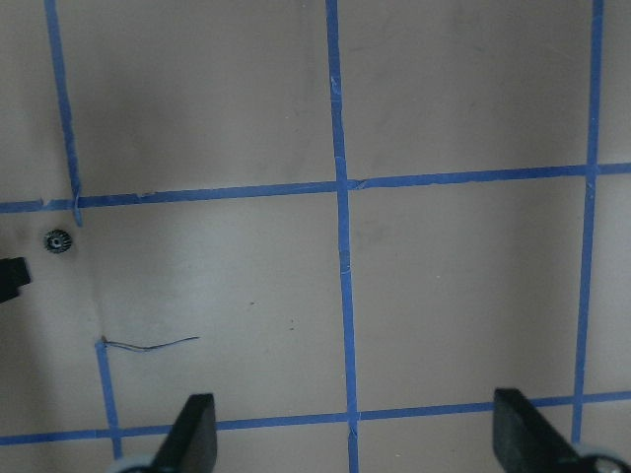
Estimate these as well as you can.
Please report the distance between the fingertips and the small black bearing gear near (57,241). 377 millimetres.
